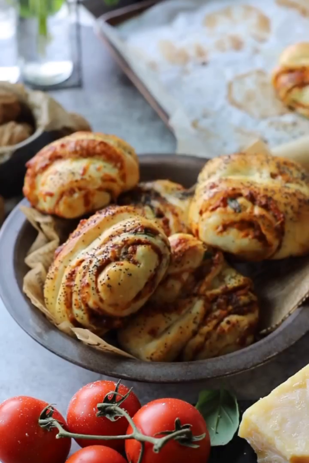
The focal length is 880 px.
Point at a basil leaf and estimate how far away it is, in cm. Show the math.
Position in the image: (219, 415)
Edge pixels: (213, 390), (226, 443)
Span in pixels = sqrt((226 - 213)^2 + (443 - 390)^2) = 55 px
Actual span: about 3.4 cm
Depth = focal length * actual span / span in pixels = 880 * 3.4 / 55 = 54.4 cm
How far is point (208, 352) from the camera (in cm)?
57.6
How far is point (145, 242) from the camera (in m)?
0.562
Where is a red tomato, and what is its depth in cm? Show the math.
Position in the image: (90, 410)
Edge pixels: (68, 426), (137, 399)
Span in pixels = sqrt((137 - 68)^2 + (426 - 399)^2) = 74 px
Actual span: about 4.4 cm
Depth = focal length * actual span / span in pixels = 880 * 4.4 / 74 = 52.3 cm
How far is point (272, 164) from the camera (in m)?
0.628
